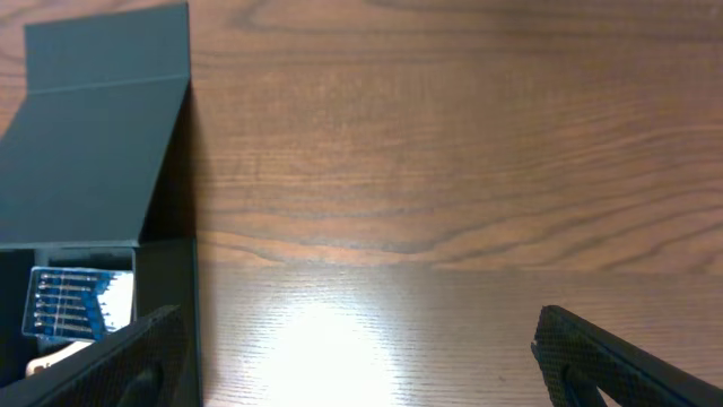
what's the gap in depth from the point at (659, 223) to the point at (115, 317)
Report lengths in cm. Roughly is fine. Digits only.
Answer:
6
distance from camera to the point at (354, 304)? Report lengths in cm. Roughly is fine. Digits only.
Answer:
35
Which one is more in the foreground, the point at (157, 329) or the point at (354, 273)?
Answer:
point at (157, 329)
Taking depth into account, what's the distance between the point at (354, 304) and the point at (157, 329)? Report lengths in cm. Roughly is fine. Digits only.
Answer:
28
